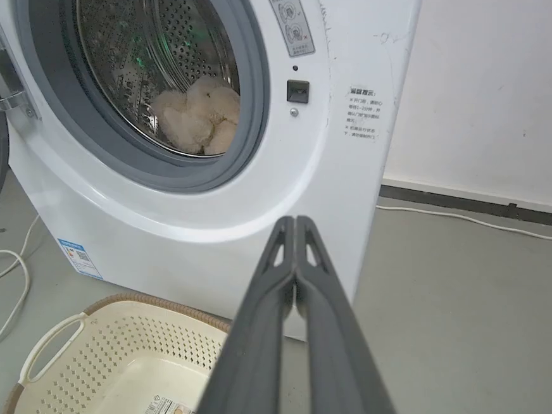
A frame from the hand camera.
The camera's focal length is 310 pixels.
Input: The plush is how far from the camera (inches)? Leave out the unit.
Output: 23.3
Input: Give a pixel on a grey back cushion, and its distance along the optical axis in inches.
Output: not visible
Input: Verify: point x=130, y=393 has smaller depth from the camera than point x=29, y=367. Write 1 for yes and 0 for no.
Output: 0
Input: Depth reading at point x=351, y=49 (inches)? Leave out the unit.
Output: 10.1
